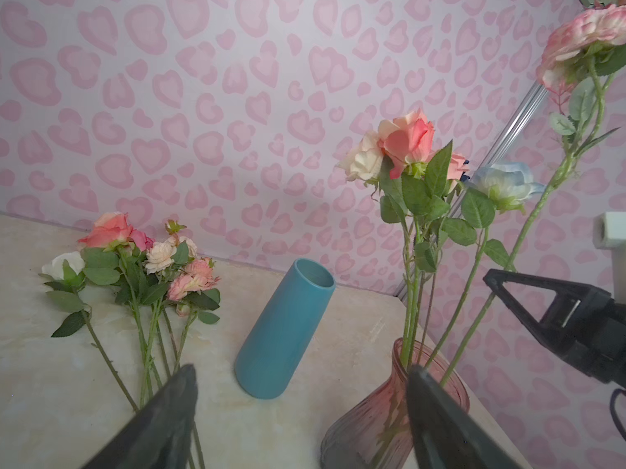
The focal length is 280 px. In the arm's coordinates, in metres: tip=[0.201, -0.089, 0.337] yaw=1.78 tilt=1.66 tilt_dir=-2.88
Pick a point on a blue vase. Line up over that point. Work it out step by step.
Blue vase: pixel (280, 336)
Going straight down, the gripper lands: below the picture
Gap right in the picture ≈ 0.071 m
Gap up in the picture ≈ 0.257 m
Picture right, in the arm's axes = (cos(yaw), sin(yaw)) = (cos(1.78), sin(1.78)) = (-0.208, 0.978)
Picture up, in the arm's axes = (-sin(yaw), cos(yaw)) = (-0.978, -0.208)
Move = gap right × picture right + gap up × picture up = 0.071 × (-0.208, 0.978) + 0.257 × (-0.978, -0.208) = (-0.266, 0.016) m
Goal = tip + move = (0.201, -0.089) + (-0.266, 0.016) = (-0.065, -0.073) m
Distance to move = √((-0.266)² + 0.016²) = 0.266 m
Lined up already (within 0.02 m)? 0.266 ≥ 0.02, so no
